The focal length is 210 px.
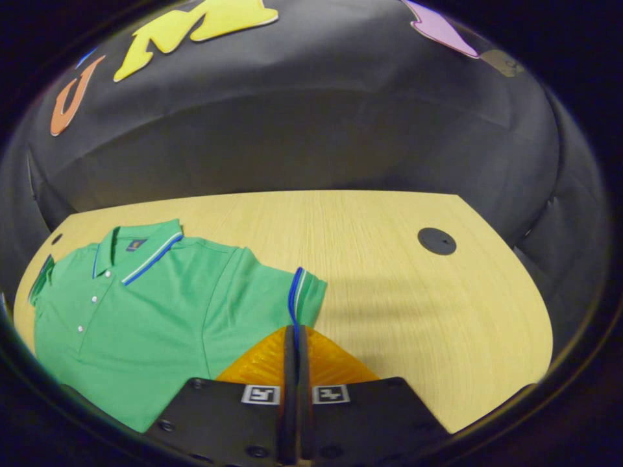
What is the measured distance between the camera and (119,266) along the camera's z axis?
0.573 ft

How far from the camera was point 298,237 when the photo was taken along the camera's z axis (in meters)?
0.233

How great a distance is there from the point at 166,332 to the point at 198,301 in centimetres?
4.6

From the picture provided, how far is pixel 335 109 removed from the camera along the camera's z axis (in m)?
0.245

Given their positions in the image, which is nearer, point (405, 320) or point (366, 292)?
point (405, 320)

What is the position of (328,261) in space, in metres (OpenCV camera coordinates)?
(0.016, 0.031, 0.202)

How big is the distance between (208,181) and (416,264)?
0.347 metres

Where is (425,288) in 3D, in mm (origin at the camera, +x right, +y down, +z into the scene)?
(108, 57, 167)

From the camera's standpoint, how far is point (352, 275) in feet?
0.607

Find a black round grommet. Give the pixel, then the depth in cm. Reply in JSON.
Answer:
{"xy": [437, 240], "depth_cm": 22.3}

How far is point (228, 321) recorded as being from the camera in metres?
0.145

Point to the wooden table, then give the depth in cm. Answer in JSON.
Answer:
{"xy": [398, 305], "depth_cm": 15.5}

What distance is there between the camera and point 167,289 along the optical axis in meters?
0.166

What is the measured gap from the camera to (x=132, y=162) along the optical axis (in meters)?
0.269

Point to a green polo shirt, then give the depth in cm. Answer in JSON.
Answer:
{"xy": [152, 311], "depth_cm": 13.4}

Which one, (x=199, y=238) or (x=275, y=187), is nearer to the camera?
(x=199, y=238)

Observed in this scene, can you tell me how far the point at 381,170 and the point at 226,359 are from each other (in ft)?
1.153

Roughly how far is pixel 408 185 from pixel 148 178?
1.627ft

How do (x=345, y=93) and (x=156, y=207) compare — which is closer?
(x=345, y=93)

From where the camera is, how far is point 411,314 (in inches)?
5.79
